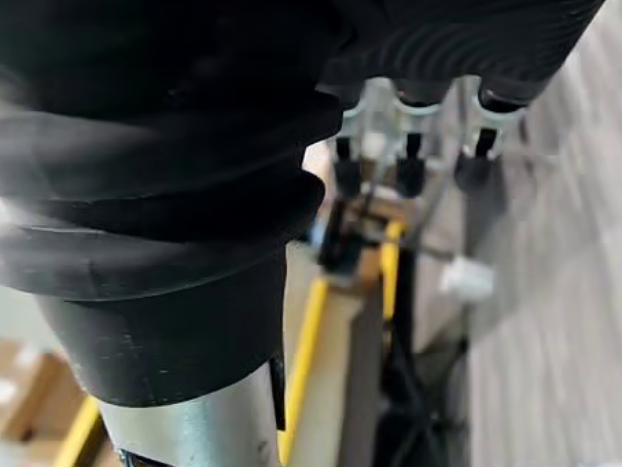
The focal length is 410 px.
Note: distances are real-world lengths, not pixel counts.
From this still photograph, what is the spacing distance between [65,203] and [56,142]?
13 mm

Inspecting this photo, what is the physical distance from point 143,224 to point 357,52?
4.8cm

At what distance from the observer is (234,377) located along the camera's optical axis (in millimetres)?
93

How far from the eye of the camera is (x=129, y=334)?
75 millimetres

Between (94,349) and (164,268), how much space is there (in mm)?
26

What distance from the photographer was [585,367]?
3.027ft

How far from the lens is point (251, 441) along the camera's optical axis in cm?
11.0

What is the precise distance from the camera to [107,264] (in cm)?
6.1

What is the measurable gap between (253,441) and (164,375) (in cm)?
4.3

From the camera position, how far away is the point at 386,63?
90mm

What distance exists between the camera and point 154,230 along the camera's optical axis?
64mm

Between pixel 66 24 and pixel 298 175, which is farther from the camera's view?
pixel 298 175

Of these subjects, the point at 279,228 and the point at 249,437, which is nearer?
the point at 279,228

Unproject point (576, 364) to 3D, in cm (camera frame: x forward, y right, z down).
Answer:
(95.9, 65.1, 32.3)

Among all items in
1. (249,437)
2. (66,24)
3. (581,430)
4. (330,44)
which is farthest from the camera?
(581,430)

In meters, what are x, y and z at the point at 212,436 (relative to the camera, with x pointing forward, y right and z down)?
(0.097, -0.022, 0.047)

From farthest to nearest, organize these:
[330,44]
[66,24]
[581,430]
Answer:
[581,430] > [330,44] > [66,24]

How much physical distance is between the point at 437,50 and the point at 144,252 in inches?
2.58

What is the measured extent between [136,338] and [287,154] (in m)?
0.042

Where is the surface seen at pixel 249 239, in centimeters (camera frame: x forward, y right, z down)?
(6.8, -1.0, 0.1)

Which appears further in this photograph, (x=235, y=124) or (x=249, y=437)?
(x=249, y=437)

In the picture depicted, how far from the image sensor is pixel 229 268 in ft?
0.227

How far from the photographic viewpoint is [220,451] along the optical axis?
0.103 m
